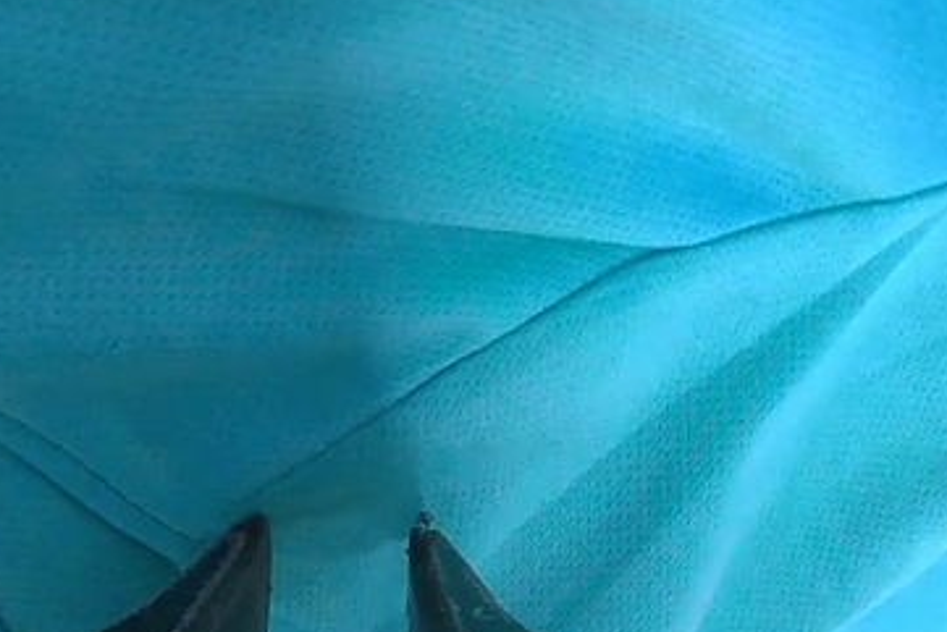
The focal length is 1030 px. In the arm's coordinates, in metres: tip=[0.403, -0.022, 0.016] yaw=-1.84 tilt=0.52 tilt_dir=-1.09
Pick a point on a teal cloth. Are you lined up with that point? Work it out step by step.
Teal cloth: pixel (683, 195)
Where the gripper would land: (333, 548)
Offset right in the picture ≈ 0.051 m
Offset up in the picture ≈ 0.047 m
Picture right, in the arm's axes = (cos(yaw), sin(yaw)) = (cos(-1.84), sin(-1.84)) = (-0.266, -0.964)
Picture up, in the arm's axes = (-sin(yaw), cos(yaw)) = (0.964, -0.266)
Move = offset right × picture right + offset up × picture up = 0.051 × (-0.266, -0.964) + 0.047 × (0.964, -0.266) = (0.032, -0.062) m
Goal = tip + move = (0.403, -0.022) + (0.032, -0.062) = (0.435, -0.084) m
Distance to move = √(0.032² + (-0.062)²) = 0.070 m
Lined up (within 0.02 m)? 0.070 ≥ 0.02, so no
